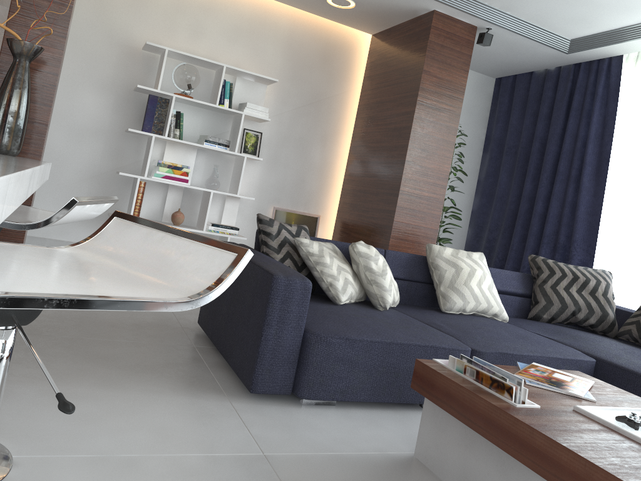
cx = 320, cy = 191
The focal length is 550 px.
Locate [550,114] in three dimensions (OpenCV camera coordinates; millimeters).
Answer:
(2245, -749, 5395)

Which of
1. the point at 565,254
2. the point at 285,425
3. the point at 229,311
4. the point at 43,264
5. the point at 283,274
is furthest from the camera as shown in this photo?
the point at 565,254

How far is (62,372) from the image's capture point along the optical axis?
6.73 ft

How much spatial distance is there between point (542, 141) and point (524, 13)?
61.1 inches

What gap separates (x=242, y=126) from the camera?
5130 millimetres

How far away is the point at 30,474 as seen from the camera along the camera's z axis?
4.51 ft

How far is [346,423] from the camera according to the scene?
211cm

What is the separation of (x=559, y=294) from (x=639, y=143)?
5.60 ft

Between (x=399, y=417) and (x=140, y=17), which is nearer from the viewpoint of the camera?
(x=399, y=417)

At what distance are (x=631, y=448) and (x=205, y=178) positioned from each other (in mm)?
4119

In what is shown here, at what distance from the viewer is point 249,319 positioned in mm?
2292

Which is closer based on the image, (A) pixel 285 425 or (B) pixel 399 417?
(A) pixel 285 425

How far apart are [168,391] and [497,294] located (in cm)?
213

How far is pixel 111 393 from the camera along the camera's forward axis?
1959 mm

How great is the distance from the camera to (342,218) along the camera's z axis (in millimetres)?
5309

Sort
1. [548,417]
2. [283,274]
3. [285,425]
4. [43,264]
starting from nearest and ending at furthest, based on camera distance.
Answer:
1. [43,264]
2. [548,417]
3. [285,425]
4. [283,274]

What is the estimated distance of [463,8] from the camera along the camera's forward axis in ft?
14.4

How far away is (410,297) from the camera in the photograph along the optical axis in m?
3.40

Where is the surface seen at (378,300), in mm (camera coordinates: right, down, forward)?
(300, 565, 2865)

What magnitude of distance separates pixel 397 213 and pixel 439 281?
4.17 feet

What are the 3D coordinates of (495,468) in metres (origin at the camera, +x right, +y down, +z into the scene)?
(0.51, 0.80, 1.60)

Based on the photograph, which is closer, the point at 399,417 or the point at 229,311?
the point at 399,417

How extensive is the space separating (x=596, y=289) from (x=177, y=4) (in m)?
4.01
